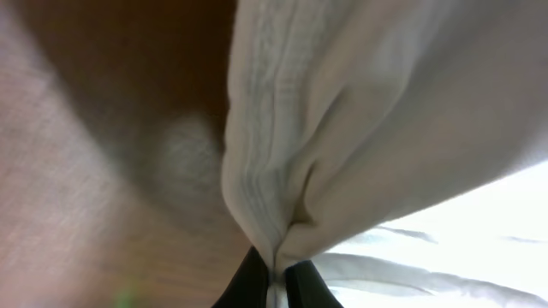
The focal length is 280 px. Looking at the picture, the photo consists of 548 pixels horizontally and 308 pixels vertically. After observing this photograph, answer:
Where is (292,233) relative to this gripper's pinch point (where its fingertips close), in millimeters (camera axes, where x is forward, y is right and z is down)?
(2, 7, -6)

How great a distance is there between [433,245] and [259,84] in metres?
0.117

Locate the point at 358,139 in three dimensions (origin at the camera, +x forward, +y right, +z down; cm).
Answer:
(9.5, 2.8, -0.5)

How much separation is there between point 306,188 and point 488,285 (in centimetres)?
14.8

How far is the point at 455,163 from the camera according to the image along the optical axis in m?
0.115

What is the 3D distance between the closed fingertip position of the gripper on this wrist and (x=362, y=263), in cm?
5.3

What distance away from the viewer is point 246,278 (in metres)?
0.065

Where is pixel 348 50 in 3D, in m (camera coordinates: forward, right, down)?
(0.080, 0.021, -0.030)

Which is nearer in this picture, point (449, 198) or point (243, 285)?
point (243, 285)

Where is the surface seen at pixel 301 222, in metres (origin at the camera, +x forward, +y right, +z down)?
(0.099, 0.009, 0.024)

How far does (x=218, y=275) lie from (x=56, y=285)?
0.182 feet

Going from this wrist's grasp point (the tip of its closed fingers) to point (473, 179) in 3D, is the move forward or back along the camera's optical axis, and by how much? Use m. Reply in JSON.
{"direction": "forward", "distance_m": 0.025}

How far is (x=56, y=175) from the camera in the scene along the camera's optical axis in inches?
2.45

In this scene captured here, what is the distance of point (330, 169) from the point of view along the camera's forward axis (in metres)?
0.096

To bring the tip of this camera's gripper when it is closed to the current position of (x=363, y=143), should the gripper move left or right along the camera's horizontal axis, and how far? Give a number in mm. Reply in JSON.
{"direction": "right", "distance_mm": 31}

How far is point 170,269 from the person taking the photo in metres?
0.099

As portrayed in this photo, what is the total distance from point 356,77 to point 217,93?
4.2 cm

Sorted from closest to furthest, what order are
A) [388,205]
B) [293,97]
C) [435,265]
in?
[293,97] < [388,205] < [435,265]

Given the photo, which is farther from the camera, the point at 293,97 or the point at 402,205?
the point at 402,205

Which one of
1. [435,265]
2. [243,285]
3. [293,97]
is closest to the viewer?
[243,285]

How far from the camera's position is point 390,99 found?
0.091 meters

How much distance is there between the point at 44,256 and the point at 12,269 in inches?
0.49

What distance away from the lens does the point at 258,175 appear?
0.285ft

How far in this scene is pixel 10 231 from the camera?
2.82 inches

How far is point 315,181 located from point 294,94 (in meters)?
0.032

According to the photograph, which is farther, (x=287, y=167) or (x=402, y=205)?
(x=402, y=205)

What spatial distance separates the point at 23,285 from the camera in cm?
9.2
